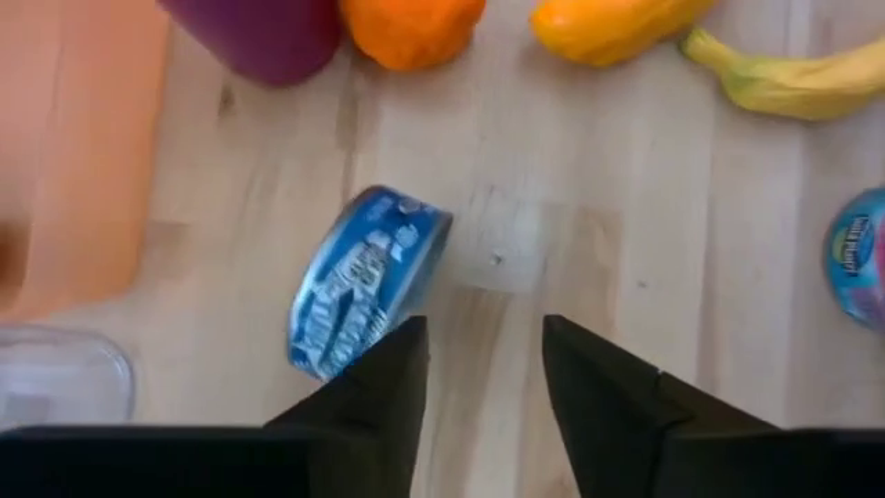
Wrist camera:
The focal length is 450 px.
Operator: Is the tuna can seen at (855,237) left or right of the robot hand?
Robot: right
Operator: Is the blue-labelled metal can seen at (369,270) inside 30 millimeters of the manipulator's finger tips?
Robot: No
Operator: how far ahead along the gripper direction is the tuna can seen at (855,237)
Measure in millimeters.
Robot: 107
